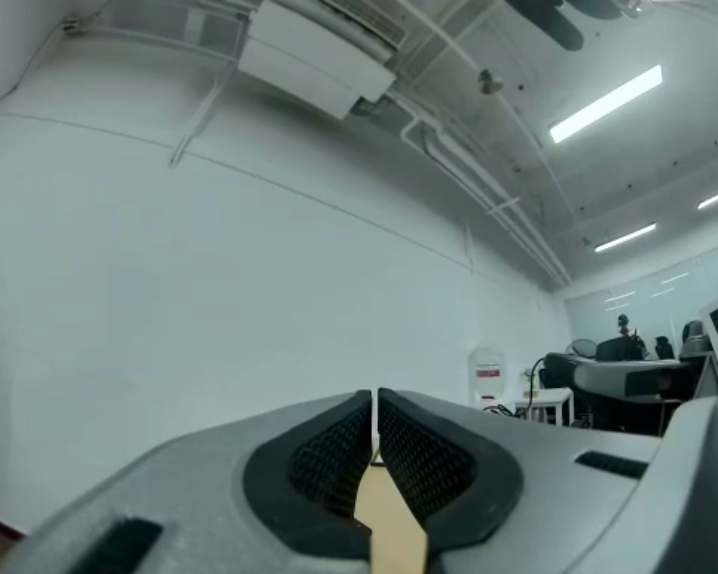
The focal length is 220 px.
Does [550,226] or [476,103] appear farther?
[550,226]

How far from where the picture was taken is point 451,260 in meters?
2.035

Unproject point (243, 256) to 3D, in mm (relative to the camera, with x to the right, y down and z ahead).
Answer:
(-564, -146, 1018)

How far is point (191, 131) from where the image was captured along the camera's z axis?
3.105ft

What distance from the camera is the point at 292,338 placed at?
104.8 centimetres

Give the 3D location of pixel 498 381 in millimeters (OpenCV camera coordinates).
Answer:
(1093, 753, 1525)

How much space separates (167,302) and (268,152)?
1064 mm

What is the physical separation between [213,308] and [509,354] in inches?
110.83

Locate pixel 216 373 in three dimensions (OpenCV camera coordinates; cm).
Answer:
(-59.6, 36.6, 82.1)

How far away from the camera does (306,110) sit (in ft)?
5.110

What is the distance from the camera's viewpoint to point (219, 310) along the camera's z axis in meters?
0.900

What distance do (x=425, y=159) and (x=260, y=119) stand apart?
1915 millimetres

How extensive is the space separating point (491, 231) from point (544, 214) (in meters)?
1.718

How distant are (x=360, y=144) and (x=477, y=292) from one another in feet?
6.048

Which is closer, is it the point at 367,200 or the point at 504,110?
the point at 367,200

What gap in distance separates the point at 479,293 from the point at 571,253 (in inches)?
158.03

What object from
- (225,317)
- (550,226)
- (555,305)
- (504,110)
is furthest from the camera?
(555,305)

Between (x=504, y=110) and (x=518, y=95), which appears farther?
(x=504, y=110)

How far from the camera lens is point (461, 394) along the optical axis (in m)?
1.607

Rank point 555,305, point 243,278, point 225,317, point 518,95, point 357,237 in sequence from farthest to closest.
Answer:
point 555,305, point 518,95, point 357,237, point 243,278, point 225,317

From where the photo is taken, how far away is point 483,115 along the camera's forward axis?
6.278 feet

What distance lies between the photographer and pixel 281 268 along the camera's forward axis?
3.663 feet

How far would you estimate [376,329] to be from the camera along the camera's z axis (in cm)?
134.1
